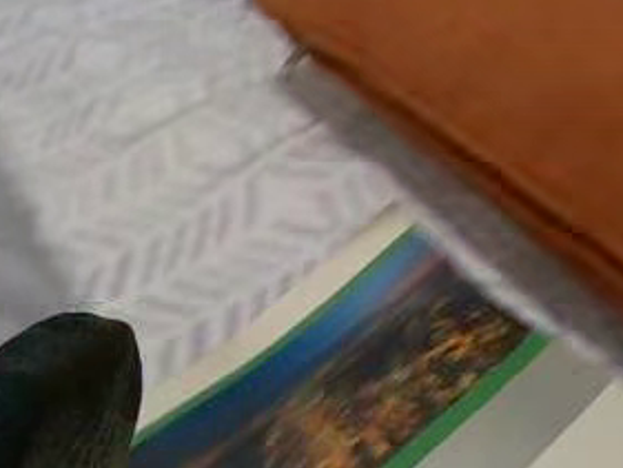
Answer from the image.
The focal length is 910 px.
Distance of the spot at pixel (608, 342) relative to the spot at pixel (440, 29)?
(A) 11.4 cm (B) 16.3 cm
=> (B)
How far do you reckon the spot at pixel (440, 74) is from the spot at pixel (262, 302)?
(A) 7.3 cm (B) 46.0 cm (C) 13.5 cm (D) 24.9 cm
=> (C)
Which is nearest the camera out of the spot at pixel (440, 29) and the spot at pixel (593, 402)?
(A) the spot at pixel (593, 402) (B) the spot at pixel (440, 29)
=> (A)
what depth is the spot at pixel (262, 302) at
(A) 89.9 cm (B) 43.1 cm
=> (B)
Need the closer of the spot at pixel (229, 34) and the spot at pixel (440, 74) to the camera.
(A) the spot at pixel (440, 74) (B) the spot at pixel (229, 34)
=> (A)
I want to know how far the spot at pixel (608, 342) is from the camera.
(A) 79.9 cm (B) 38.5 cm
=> (B)
